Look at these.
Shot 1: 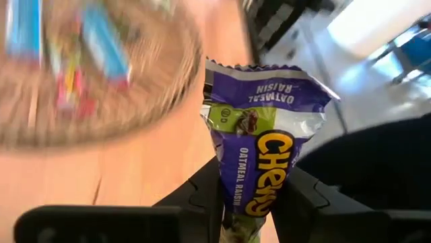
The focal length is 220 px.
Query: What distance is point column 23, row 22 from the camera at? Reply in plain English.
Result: Depth: 256 mm.
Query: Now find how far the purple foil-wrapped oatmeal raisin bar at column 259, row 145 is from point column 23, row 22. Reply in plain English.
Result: ~332 mm
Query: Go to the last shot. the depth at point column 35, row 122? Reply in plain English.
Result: It's roughly 221 mm from the lens.
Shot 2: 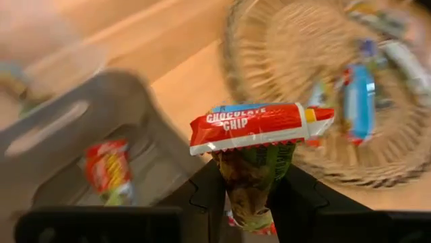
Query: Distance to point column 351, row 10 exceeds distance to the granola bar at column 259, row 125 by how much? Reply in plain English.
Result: Estimated 343 mm.
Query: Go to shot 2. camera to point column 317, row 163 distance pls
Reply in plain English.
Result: It's 285 mm away.
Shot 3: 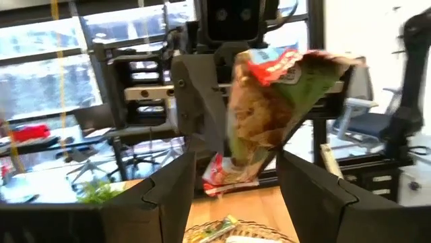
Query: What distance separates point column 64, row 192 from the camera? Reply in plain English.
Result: 2721 mm.
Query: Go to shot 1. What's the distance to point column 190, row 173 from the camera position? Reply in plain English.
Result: Approximately 287 mm.
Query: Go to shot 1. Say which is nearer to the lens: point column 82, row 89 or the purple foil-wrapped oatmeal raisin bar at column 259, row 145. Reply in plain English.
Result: I'd say the purple foil-wrapped oatmeal raisin bar at column 259, row 145.
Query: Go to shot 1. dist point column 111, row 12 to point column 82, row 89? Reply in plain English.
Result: They're about 136 mm apart.
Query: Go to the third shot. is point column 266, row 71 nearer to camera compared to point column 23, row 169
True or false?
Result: true
